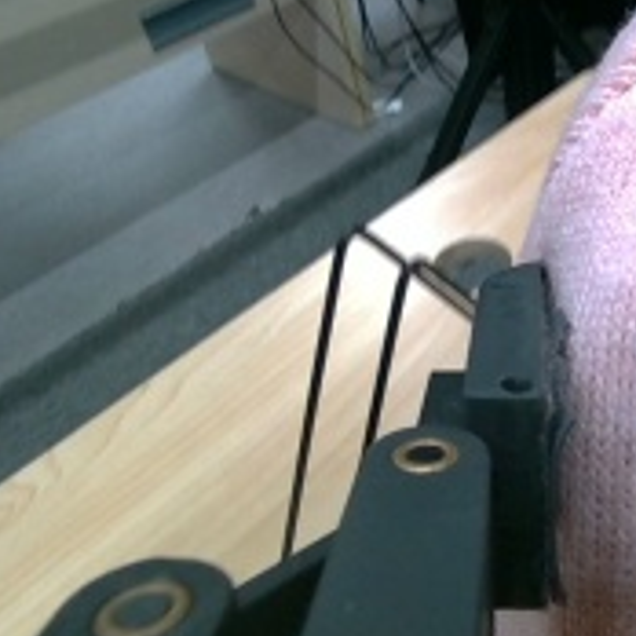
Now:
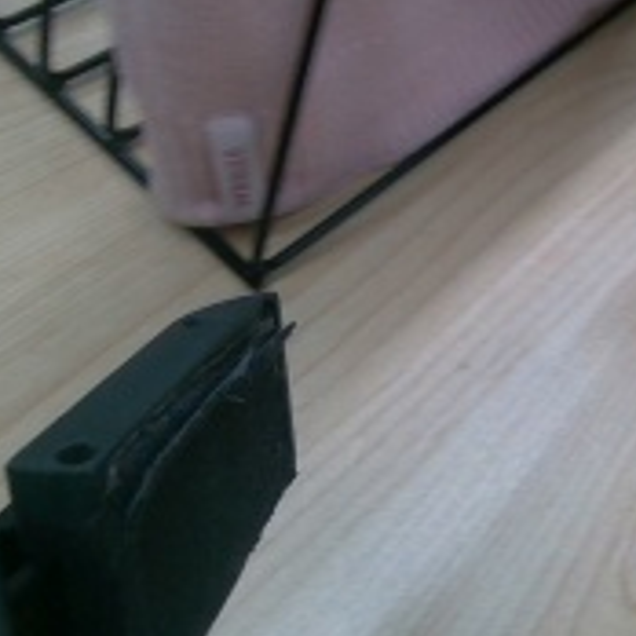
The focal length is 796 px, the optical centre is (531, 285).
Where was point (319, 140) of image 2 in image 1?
out of view
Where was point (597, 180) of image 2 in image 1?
out of view
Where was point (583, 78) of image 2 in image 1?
out of view
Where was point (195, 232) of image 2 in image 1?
out of view
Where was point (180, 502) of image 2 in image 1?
on the gripper
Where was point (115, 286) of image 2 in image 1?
out of view
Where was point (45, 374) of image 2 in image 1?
out of view
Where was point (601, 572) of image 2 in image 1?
out of view
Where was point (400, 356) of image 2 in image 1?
out of view
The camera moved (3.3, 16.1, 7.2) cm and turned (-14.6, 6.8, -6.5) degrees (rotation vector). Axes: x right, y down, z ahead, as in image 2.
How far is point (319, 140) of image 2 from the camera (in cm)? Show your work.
Same point in image 1: out of view, so can't triangulate
Depth by eye ≈ 20.3 cm
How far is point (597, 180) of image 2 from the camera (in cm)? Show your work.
Same point in image 1: out of view, so can't triangulate
Depth by eye ≈ 23.4 cm
